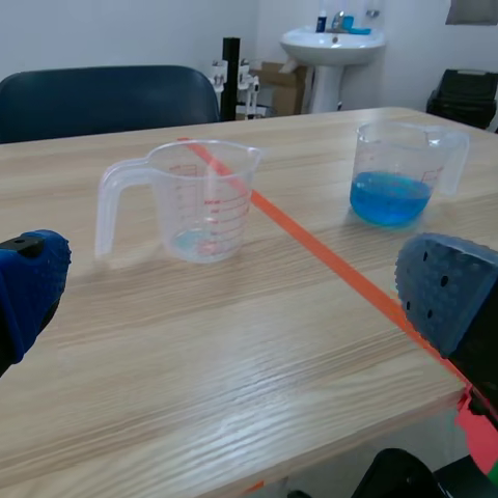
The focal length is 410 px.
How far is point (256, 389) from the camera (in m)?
0.24
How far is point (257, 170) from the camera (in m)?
0.55
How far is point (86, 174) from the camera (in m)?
0.53
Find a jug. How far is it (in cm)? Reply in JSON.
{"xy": [201, 178], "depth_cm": 30.1}
